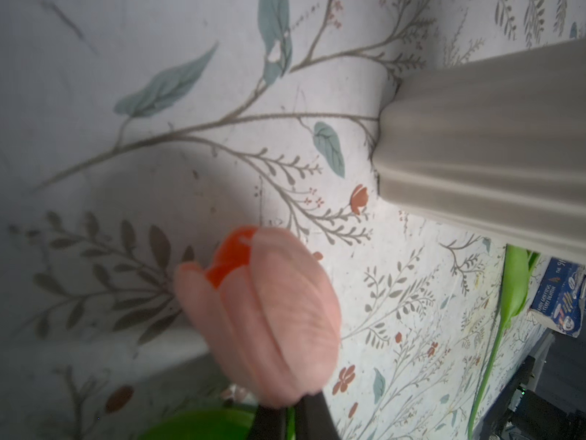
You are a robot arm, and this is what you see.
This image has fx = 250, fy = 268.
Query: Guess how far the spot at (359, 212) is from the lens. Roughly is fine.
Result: 108 mm
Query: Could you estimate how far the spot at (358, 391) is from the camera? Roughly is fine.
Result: 144 mm
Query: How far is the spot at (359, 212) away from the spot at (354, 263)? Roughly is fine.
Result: 23 mm
